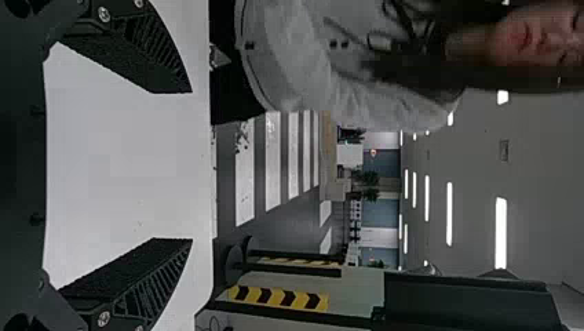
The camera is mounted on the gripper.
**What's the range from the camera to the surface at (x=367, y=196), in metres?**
15.21

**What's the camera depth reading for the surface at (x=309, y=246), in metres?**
5.56

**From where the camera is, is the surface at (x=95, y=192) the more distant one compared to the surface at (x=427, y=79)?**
No

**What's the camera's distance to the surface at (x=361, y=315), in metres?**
2.13

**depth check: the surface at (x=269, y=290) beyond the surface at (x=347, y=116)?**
Yes

